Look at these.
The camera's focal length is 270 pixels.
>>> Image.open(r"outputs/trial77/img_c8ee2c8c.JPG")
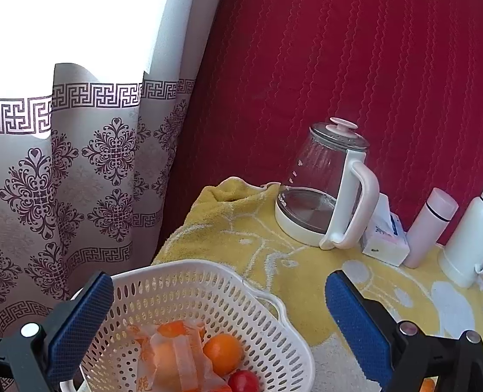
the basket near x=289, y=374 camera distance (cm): 18.3
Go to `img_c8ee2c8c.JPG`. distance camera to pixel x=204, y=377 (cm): 17.3
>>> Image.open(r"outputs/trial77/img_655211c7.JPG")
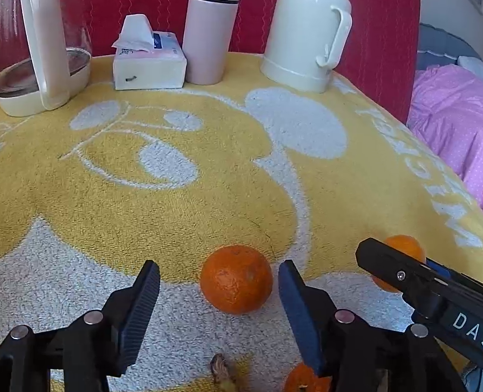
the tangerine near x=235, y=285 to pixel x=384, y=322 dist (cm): 12.0
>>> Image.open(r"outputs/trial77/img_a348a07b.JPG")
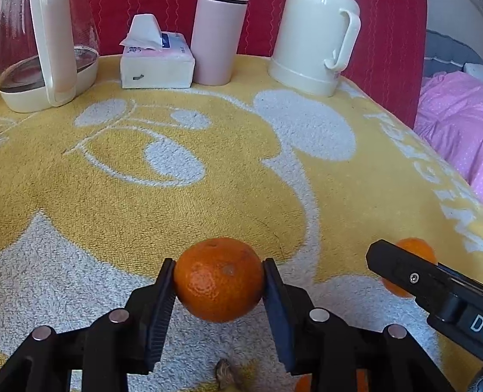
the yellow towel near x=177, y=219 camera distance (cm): 17.4
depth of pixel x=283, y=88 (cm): 37.8
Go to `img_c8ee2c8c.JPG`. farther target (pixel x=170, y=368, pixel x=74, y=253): pixel x=74, y=253
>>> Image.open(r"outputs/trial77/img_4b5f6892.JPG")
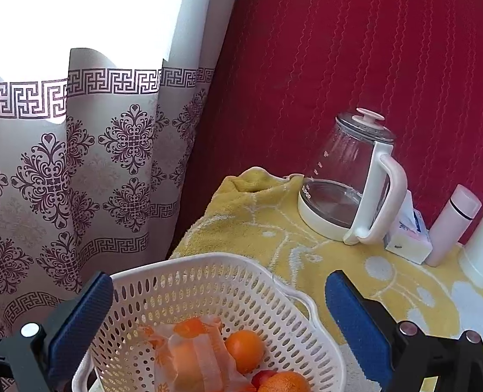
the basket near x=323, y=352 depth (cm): 17.6
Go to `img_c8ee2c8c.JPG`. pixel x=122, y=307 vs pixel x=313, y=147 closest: pixel x=122, y=307
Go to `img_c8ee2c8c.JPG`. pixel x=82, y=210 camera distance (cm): 52.4
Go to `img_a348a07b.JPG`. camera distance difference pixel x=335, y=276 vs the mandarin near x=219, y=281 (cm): 6.6
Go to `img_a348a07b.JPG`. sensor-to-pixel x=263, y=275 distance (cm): 11.2
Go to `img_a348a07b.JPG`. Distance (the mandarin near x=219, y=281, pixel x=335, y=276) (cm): 10.1
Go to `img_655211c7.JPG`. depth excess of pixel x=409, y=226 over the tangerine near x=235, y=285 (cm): 10.4
